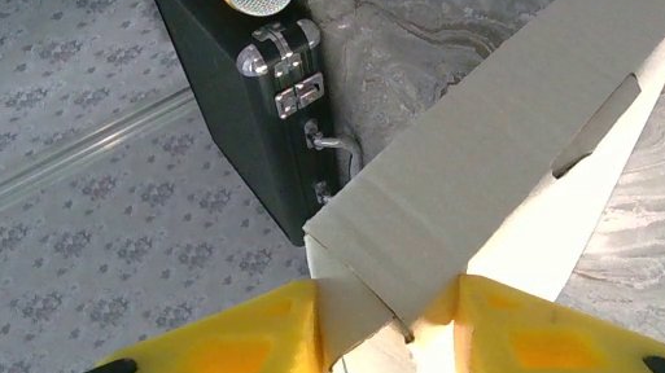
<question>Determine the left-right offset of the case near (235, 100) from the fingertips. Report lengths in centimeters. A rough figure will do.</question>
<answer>12 centimeters to the left, approximately.</answer>
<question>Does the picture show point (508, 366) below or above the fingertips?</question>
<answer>In the picture, point (508, 366) is below the fingertips.</answer>
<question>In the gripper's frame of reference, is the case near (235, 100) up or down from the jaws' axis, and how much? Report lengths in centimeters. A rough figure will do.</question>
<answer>It's 9 centimeters down.</answer>
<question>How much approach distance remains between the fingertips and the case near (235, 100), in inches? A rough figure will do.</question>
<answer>12 inches in the pointing direction.</answer>
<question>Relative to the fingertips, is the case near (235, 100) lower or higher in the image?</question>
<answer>The case near (235, 100) is higher in the image.</answer>
